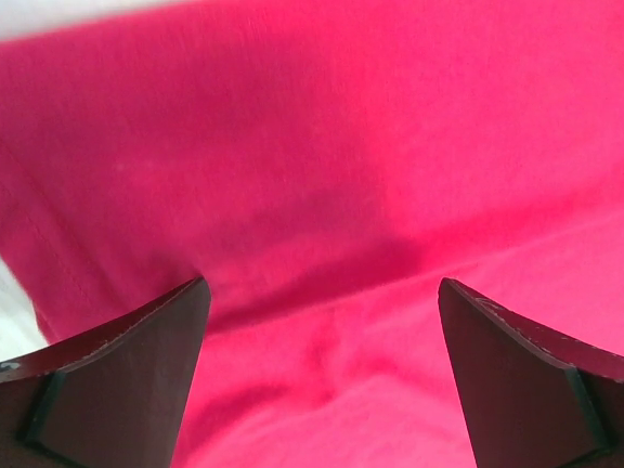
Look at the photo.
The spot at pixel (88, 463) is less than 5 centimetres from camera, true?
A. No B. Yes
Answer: A
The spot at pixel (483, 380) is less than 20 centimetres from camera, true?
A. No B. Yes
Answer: B
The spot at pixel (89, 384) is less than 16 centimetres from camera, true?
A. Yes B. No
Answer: A
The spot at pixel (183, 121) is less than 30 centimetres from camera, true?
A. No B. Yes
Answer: B
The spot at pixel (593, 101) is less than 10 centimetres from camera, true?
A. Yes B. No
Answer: B
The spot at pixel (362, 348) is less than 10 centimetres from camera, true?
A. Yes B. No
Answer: B
